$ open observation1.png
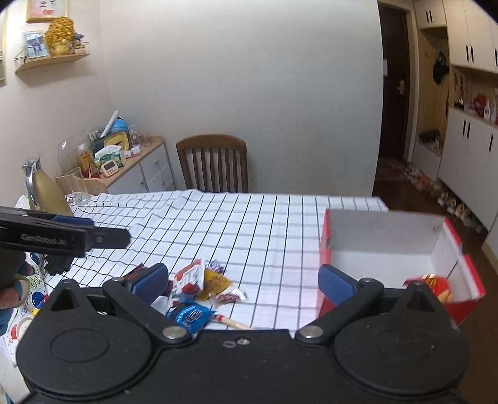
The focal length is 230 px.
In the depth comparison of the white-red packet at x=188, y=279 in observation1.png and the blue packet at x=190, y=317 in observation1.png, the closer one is the blue packet.
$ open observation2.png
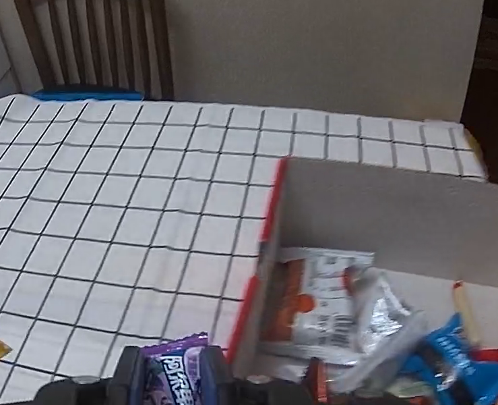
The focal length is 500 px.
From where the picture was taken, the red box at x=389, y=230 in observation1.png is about 0.39 m away.
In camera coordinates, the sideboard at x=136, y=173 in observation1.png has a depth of 1.02 m.
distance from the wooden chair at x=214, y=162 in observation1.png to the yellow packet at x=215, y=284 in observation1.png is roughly 0.99 m
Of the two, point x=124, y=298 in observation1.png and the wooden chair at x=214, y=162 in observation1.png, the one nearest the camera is point x=124, y=298 in observation1.png.
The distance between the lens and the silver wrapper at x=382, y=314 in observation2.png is 0.34 m.
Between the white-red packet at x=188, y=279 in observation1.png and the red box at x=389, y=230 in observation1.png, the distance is 0.38 m.
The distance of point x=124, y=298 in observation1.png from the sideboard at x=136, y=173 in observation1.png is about 1.08 m.
